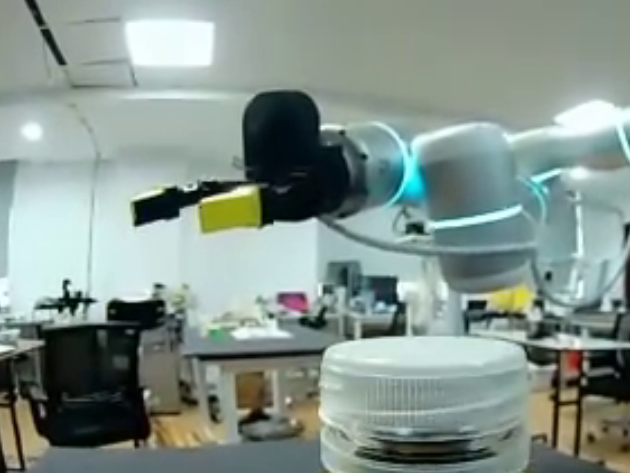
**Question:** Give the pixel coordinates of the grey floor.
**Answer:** Not in the image.

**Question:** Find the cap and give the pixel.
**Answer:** (424, 409)

